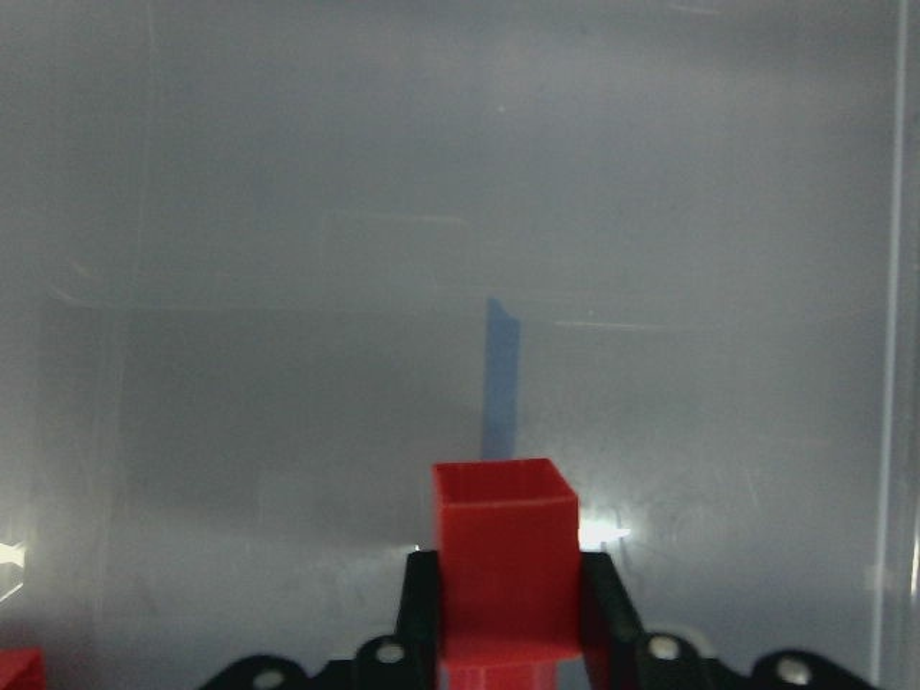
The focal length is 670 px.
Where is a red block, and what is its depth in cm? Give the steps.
Location: (509, 557)
Opposite edges: (442, 578), (578, 572)
Span in pixels = sqrt((578 - 442)^2 + (578 - 572)^2) = 136 px
True span: about 3.0 cm
Depth = focal length * true span / span in pixels = 670 * 3.0 / 136 = 14.8 cm
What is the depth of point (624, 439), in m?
0.201
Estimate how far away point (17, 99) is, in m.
0.176
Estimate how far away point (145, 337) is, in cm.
18.1
